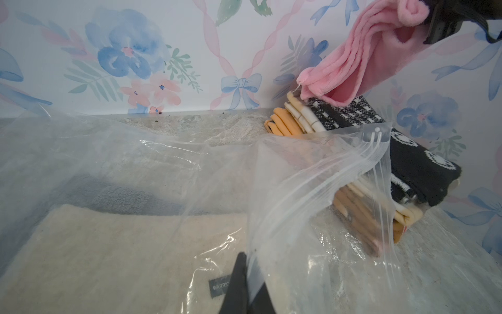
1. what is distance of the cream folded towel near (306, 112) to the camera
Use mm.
500
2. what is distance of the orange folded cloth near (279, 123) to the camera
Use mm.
535
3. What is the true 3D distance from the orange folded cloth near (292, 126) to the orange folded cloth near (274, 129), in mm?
55
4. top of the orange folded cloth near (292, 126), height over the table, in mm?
56
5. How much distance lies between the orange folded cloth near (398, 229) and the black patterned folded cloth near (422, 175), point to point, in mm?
117
